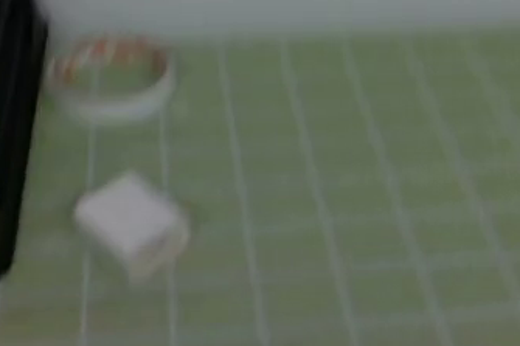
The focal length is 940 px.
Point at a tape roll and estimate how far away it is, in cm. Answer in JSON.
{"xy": [103, 50], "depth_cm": 74.9}
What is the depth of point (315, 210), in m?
0.608
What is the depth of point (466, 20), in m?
0.810
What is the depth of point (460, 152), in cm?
65.8
